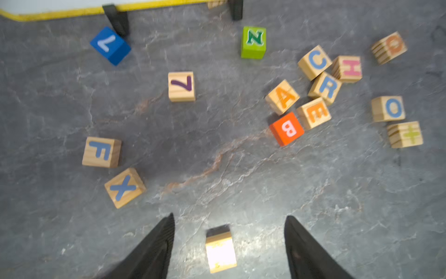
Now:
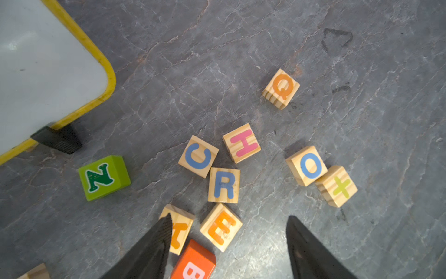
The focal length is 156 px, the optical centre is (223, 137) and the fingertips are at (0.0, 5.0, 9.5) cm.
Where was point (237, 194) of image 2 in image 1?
[334, 98]
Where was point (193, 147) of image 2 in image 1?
[316, 52]
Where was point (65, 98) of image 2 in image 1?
out of view
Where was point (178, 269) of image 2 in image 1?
[278, 121]
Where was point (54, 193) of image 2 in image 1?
[213, 40]
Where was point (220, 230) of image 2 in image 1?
[315, 113]
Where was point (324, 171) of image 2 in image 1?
[402, 117]
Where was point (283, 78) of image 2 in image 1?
[395, 39]
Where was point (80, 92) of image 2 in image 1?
out of view
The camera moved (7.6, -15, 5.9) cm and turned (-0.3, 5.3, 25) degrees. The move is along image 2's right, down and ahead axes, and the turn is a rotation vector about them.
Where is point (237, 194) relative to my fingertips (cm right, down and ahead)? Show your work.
Same point in image 1: (334, 98)
Lens distortion: small
With the camera's turn undone = (334, 98) rotated by (0.3, -5.3, -25) degrees = (289, 61)
Disparity in y = 61 - 194 = -133 px
Pixels from centre = 61 - 137 = -76 px
Depth = (focal length * move down - pixels from centre * move ahead) / disparity = (156 * (-15) - (-76) * 5.9) / (-133) = (-2340 - (-448.4)) / (-133) = -1891.6 / (-133) = 14.2 cm
Right of the camera ~ 1.3 cm
Down from the camera ~ 4.8 cm
From the fingertips = (right, down, depth) - fingertips = (1.3, 4.8, 14.2) - (0.0, 5.0, 9.5) = (1.3, -0.2, 4.7) cm
Would closing now pinch that exact spot? no
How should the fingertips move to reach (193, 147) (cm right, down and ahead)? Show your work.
Same point in image 1: (316, 52)
Lens distortion: small
With the camera's turn undone = (316, 52) rotated by (0.3, -5.3, -25) degrees = (256, 27)
Disparity in y = 27 - 147 = -120 px
Pixels from centre = 27 - 137 = -110 px
Depth = (focal length * move down - pixels from centre * move ahead) / disparity = (156 * (-15) - (-110) * 5.9) / (-120) = (-2340 - (-649)) / (-120) = -1691 / (-120) = 14.1 cm
Right of the camera = (x - centre x) * depth / focal length = (193 - 223) * 14.1 / 156 = -2.7 cm
Down from the camera = (y - centre y) * depth / focal length = (147 - 137) * 14.1 / 156 = 0.9 cm
From the fingertips = (right, down, depth) - fingertips = (-2.7, 0.9, 14.1) - (0.0, 5.0, 9.5) = (-2.7, -4.1, 4.6) cm
Would closing now pinch that exact spot? no
